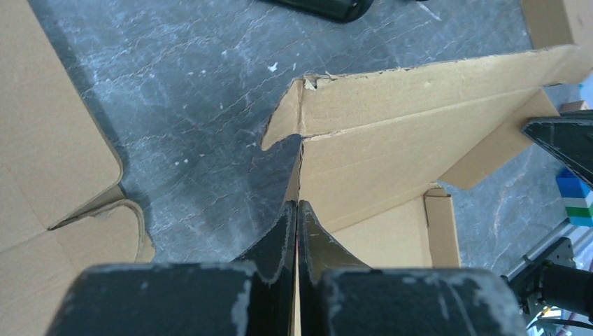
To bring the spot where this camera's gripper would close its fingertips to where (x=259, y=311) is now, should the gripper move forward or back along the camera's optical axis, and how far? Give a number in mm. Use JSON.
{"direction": "back", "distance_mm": 108}

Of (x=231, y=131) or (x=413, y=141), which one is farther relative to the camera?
(x=231, y=131)

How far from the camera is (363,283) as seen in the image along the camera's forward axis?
0.032 m

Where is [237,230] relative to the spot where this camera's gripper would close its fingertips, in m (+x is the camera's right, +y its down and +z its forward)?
(-0.054, 0.036, 0.117)

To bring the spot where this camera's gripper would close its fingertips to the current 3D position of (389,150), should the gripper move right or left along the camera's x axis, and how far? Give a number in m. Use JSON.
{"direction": "right", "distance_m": 0.057}

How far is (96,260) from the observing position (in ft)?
0.651

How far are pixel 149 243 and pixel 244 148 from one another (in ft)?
0.353

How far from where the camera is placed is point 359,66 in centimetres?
33.2

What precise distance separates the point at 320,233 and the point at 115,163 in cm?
16.7

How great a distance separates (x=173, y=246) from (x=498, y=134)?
27.6cm

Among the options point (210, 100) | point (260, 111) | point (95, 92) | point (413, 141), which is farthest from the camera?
point (260, 111)

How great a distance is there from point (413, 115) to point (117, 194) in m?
0.206

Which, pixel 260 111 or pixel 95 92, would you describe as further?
pixel 260 111

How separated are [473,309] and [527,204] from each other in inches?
21.97

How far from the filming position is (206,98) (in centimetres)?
25.7

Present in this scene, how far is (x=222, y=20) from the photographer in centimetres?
26.5

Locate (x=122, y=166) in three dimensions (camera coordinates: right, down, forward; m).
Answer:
(-0.123, -0.002, 0.207)

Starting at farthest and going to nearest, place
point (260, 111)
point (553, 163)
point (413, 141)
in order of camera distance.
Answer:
point (553, 163) > point (260, 111) > point (413, 141)

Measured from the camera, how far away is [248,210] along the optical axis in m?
0.271

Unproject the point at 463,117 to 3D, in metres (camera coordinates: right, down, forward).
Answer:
(0.106, -0.034, 0.196)

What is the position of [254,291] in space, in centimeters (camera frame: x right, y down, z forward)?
(-0.6, 1.5, 3.6)

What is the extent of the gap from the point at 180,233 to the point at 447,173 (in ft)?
0.808

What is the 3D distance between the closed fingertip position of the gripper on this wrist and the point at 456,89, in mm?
106

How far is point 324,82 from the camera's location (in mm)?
118

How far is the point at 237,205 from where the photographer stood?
0.267m

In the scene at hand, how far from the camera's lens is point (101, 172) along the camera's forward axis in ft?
0.653

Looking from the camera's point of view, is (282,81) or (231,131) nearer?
(231,131)
